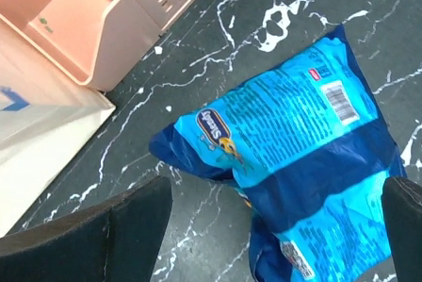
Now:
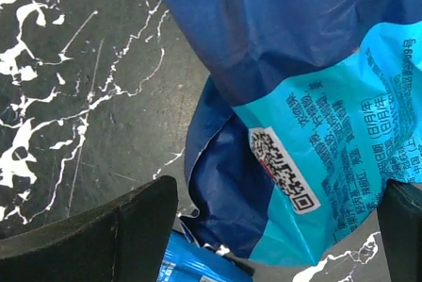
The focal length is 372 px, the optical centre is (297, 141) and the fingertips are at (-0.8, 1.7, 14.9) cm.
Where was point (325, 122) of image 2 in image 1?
[313, 237]
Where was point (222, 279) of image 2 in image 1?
out of view
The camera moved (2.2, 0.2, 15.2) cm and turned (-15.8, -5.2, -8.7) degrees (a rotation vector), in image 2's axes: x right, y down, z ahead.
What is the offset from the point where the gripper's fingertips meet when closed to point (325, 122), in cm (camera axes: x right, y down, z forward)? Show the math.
In image 1: (313, 237)
Lens distortion: small
Corrected for the turn = (313, 237) rotated by (15.8, 5.2, 8.7) degrees = (339, 137)
Parallax in y = 137 − 122 = 15 px
Pixels from centre = 137 − 141 = -4 px
Depth = (focal length × move down − pixels from centre × move ahead) ÷ parallax = (372 × 0.2 − (-4) × 15.2) ÷ 15 = (74.4 − (-60.8)) ÷ 15 = 135.2 ÷ 15 = 9.0 cm
Right of the camera = (x − centre x) × depth ÷ focal length = (325 − 297) × 9.0 ÷ 372 = 0.7 cm
Down from the camera = (y − centre y) × depth ÷ focal length = (122 − 141) × 9.0 ÷ 372 = -0.5 cm
Offset = (right, down, depth) − fingertips = (0.7, -0.5, 9.0) − (-0.8, 1.7, 14.9) = (1.5, -2.2, -5.9) cm
Between the fingers? no
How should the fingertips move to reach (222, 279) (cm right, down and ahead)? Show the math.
In image 1: out of view, so can't triangulate
Depth by eye ≈ 18.8 cm
Right of the camera = (x − centre x) × depth ÷ focal length = (222 − 297) × 18.8 ÷ 372 = -3.8 cm
Down from the camera = (y − centre y) × depth ÷ focal length = (279 − 141) × 18.8 ÷ 372 = 7.0 cm
Offset = (right, down, depth) − fingertips = (-3.8, 7.0, 18.8) − (-0.8, 1.7, 14.9) = (-3.0, 5.3, 3.9) cm
Between the fingers? no
